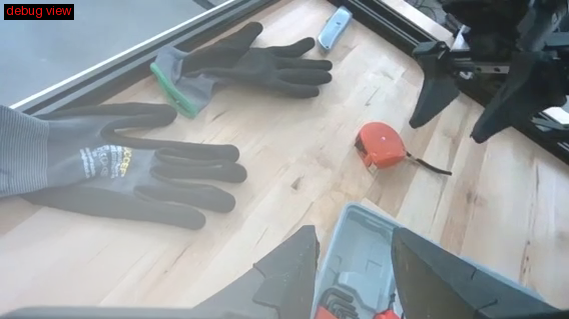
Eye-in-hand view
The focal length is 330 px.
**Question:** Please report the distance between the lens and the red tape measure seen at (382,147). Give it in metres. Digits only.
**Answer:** 0.395

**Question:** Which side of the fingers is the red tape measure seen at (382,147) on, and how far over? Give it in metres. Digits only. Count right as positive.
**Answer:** 0.060

